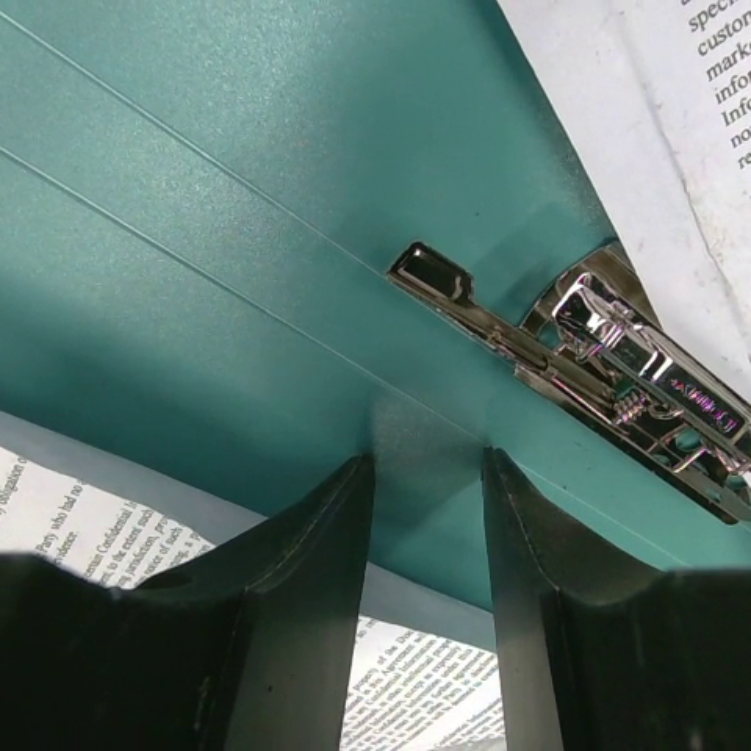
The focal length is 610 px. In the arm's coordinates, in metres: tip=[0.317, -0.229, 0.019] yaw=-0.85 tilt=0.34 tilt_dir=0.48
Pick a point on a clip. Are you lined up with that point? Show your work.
Clip: at (701, 415)
Going straight down, the gripper lands at: (423, 458)
Offset right in the picture ≈ 0.060 m
Offset up in the picture ≈ 0.019 m
Picture right, in the arm's axes = (cos(yaw), sin(yaw)) = (cos(-0.85), sin(-0.85)) = (0.660, -0.751)
Picture up, in the arm's axes = (-sin(yaw), cos(yaw)) = (0.751, 0.660)
Move = offset right × picture right + offset up × picture up = 0.060 × (0.660, -0.751) + 0.019 × (0.751, 0.660) = (0.054, -0.033) m
New position = tip + move = (0.317, -0.229) + (0.054, -0.033) = (0.371, -0.262) m
Distance to move = √(0.054² + (-0.033)²) = 0.063 m
Lined up (within 0.02 m)? 0.063 ≥ 0.02, so no
